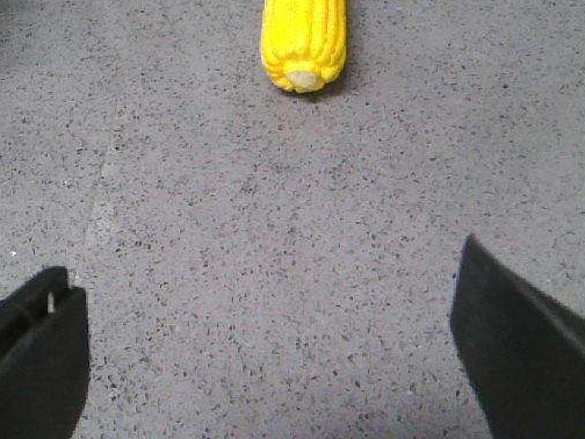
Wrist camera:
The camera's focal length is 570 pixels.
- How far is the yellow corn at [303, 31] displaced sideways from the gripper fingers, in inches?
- For the yellow corn at [303, 31]: 0.9 in to the right.
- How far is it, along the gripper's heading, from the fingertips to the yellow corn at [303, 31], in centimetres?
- I'd say 22.7 cm.
